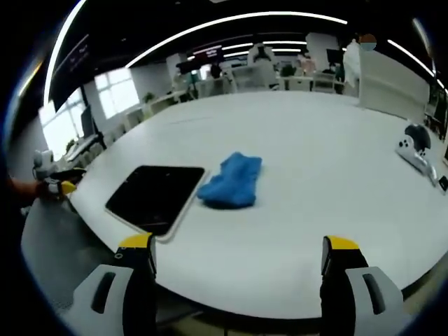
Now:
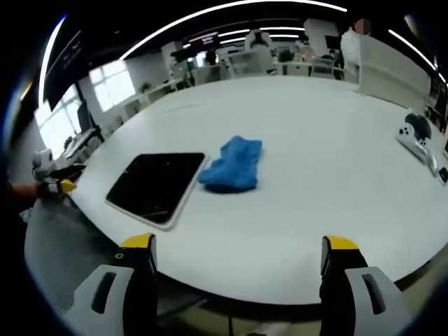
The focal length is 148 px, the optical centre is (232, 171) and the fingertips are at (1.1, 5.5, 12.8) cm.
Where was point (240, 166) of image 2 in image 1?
[239, 183]
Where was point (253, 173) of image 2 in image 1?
[251, 190]
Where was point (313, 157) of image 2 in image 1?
[312, 173]
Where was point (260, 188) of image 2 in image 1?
[258, 205]
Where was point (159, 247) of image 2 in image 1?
[157, 258]
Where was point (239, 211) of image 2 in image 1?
[236, 227]
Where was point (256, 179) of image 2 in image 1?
[255, 196]
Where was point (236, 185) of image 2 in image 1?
[235, 201]
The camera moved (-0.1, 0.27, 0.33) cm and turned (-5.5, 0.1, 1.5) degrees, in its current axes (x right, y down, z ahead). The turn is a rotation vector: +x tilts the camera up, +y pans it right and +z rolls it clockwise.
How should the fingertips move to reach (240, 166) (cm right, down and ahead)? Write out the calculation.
Match in image 1: (239, 183)
Lens distortion: small
With the camera's turn undone = (239, 183) rotated by (5.5, -0.1, -1.5) degrees = (239, 169)
Parallax in y = 169 − 166 = 3 px, too small to triangulate
Estimated depth ≈ 21.3 cm
Right of the camera = (x − centre x) × depth ÷ focal length = (240 − 232) × 21.3 ÷ 148 = 1.2 cm
Down from the camera = (y − centre y) × depth ÷ focal length = (166 − 171) × 21.3 ÷ 148 = -0.7 cm
Offset = (right, down, depth) − fingertips = (1.2, -0.7, 21.3) − (1.1, 5.5, 12.8) = (0.1, -6.2, 8.5) cm
Is that point where the fingertips would close? no
